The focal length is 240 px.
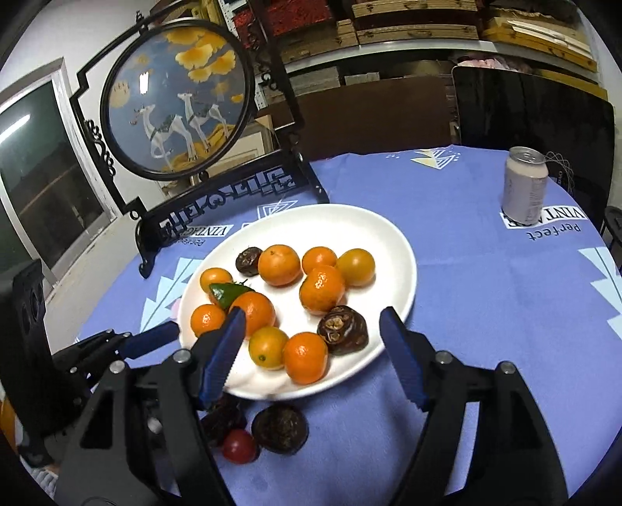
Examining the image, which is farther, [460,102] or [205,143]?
[460,102]

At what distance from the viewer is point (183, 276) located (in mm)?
349

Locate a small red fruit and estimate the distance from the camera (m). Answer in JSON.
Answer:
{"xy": [239, 446], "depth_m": 0.124}

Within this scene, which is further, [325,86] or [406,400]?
[325,86]

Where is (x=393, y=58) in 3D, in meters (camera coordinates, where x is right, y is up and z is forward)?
(0.358, 0.819, 0.753)

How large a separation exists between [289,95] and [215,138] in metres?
0.146

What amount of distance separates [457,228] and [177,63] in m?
0.494

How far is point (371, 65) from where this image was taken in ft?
2.649

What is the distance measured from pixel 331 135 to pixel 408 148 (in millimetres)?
354

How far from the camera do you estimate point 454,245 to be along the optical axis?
24.0 cm

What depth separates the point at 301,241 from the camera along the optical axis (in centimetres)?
31.6

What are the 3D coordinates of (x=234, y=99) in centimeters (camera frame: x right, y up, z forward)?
(-12.8, 24.5, 32.6)

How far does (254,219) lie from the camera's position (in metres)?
0.422

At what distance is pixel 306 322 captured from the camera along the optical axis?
0.218m

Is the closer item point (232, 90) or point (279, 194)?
point (232, 90)

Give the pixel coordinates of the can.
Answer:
(525,183)

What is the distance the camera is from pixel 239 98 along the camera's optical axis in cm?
32.8

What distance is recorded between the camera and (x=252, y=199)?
45.2 cm

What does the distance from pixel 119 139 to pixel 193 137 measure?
0.525 ft
